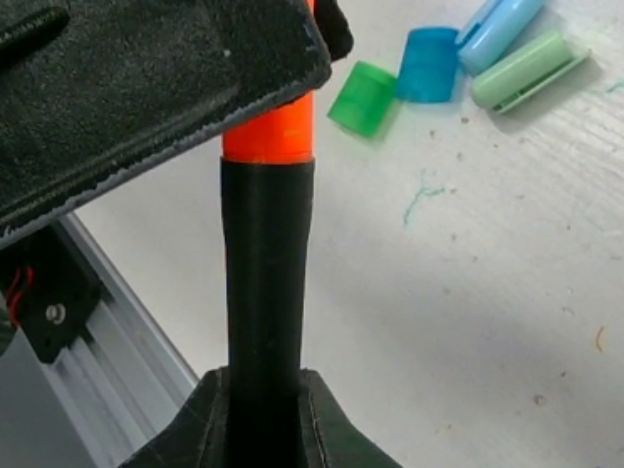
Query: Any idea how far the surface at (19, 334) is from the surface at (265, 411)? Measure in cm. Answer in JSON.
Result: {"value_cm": 38.9}
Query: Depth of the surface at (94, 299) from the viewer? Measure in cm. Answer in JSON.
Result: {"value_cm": 40.8}
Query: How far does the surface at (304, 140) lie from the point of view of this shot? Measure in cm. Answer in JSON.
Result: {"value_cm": 11.0}
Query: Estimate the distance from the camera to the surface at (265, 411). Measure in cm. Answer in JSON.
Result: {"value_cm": 11.9}
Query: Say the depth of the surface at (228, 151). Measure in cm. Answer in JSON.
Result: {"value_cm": 11.0}
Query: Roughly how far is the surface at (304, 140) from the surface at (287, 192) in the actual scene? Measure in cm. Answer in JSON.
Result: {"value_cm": 0.9}
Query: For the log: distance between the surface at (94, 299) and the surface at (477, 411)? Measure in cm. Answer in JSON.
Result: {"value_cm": 25.0}
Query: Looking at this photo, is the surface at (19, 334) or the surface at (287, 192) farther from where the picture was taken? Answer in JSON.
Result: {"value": "surface at (19, 334)"}
